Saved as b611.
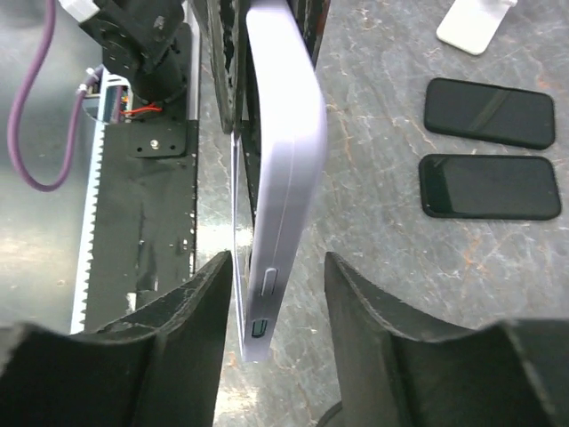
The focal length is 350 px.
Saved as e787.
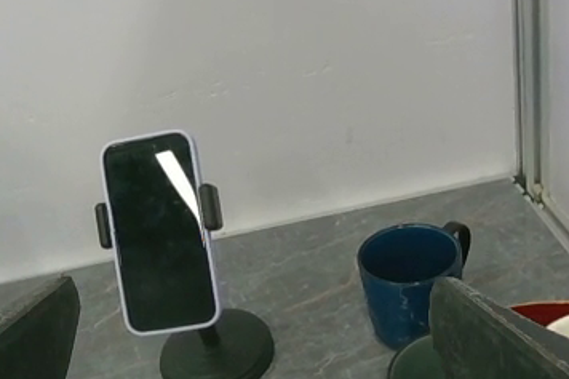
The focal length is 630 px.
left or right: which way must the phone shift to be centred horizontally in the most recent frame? right
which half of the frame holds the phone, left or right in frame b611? right
